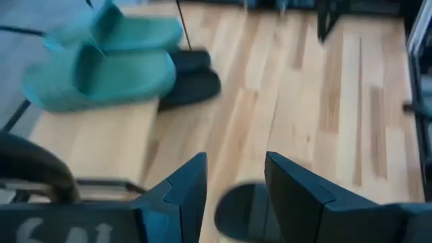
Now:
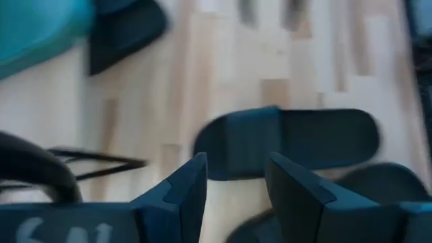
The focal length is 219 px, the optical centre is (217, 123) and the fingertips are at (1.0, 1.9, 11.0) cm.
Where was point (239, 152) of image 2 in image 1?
[261, 221]
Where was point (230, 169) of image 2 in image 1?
[250, 233]
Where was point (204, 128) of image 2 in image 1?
[229, 191]
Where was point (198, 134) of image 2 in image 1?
[222, 197]
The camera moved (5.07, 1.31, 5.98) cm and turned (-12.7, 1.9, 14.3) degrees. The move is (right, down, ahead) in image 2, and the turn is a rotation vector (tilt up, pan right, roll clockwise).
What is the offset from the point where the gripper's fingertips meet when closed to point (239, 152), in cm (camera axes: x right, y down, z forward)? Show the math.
Match in image 1: (261, 221)
Lens distortion: small
Corrected for the turn = (261, 221) rotated by (12.7, -1.9, -14.3) degrees = (266, 155)
Shift in x = 266 - 239 = 27 px
Pixels from centre = 266 - 217 = 49 px
Depth = (focal length * move right - pixels from centre * move ahead) / shift = (219 * 5.07 - 49 * 5.98) / 27 = (1110.33 - 293.02) / 27 = 817.31 / 27 = 30.3 cm
Right of the camera = (x - centre x) * depth / focal length = (239 - 217) * 30.3 / 219 = 3.0 cm
Down from the camera = (y - centre y) * depth / focal length = (152 - 123) * 30.3 / 219 = 4.0 cm
Offset = (right, down, depth) - fingertips = (3.0, 4.0, 30.3) - (1.0, 1.9, 11.0) = (2.0, 2.1, 19.3) cm
If I closed now, would that point be between the fingertips? no
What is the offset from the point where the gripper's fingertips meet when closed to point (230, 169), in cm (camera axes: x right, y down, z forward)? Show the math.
Match in image 1: (250, 233)
Lens distortion: small
Corrected for the turn = (250, 233) rotated by (12.7, -1.9, -14.3) degrees = (259, 168)
Shift in x = 259 - 230 = 29 px
Pixels from centre = 259 - 217 = 42 px
Depth = (focal length * move right - pixels from centre * move ahead) / shift = (219 * 5.07 - 42 * 5.98) / 29 = (1110.33 - 251.16) / 29 = 859.17 / 29 = 29.6 cm
Right of the camera = (x - centre x) * depth / focal length = (230 - 217) * 29.6 / 219 = 1.8 cm
Down from the camera = (y - centre y) * depth / focal length = (169 - 123) * 29.6 / 219 = 6.2 cm
Offset = (right, down, depth) - fingertips = (1.8, 6.2, 29.6) - (1.0, 1.9, 11.0) = (0.8, 4.3, 18.6) cm
If I closed now, would that point be between the fingertips? no
